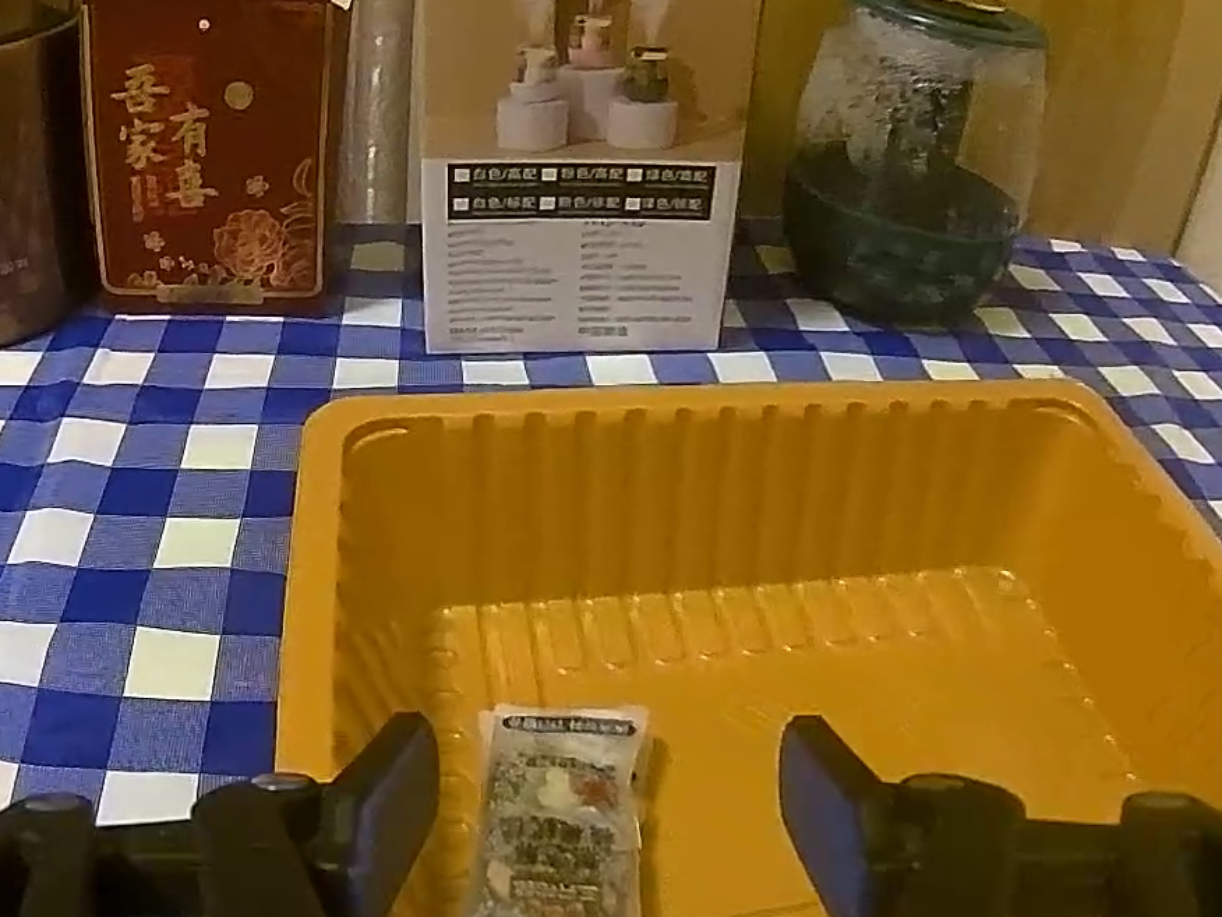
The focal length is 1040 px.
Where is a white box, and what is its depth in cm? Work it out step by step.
Position in the image: (582, 162)
Opposite edges: (418, 123), (743, 132)
Size in the image = √((743 − 418)² + (132 − 123)²) = 325 px
Real size ≈ 13.2 cm
Depth = focal length × real size / size in the image = 1040 × 13.2 / 325 = 42.2 cm
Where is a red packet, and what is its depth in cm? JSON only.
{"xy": [202, 49], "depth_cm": 37.8}
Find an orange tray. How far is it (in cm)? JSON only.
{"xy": [970, 572], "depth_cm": 36.7}
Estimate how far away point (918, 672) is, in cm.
32.9
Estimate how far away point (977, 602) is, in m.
0.356
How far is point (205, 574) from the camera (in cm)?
32.7
